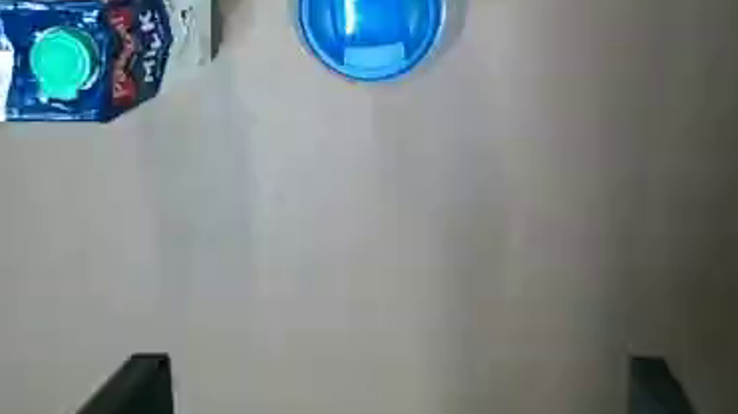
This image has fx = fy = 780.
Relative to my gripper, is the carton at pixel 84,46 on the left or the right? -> left
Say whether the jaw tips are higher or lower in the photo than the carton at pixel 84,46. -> lower
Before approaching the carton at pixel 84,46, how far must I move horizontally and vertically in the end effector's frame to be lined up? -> left by 19.3 cm, then up by 5.5 cm
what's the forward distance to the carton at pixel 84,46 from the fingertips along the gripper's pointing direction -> ~26.9 cm
